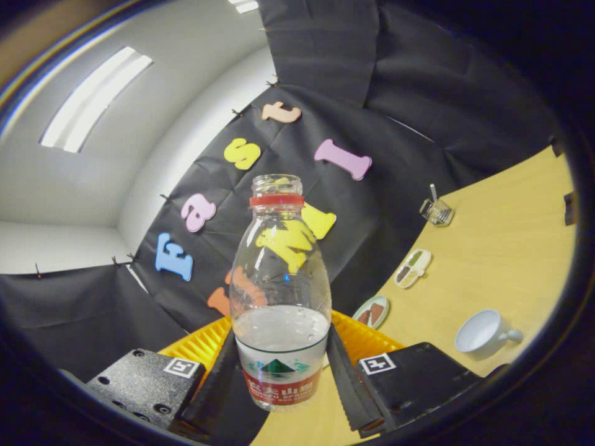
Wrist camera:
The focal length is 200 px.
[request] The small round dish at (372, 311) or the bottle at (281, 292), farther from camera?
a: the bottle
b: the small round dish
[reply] b: the small round dish
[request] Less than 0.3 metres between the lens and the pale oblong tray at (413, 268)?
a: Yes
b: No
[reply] b: No
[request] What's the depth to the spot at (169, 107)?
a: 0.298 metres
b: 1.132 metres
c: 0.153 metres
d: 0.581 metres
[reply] b: 1.132 metres
